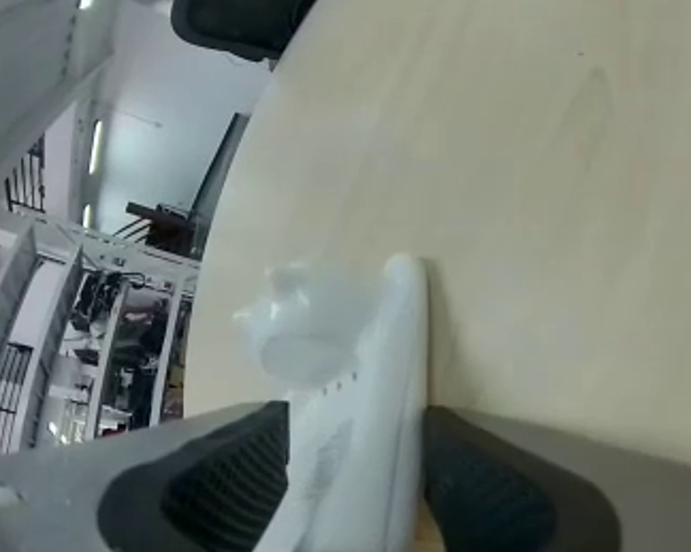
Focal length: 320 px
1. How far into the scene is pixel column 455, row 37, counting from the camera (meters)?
0.138 meters
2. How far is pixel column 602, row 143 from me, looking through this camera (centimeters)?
7.0 centimeters
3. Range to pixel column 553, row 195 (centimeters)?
8.2 centimeters
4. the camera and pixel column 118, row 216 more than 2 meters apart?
yes
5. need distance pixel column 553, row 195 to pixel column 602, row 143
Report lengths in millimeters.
20 millimeters
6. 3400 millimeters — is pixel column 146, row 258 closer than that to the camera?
yes
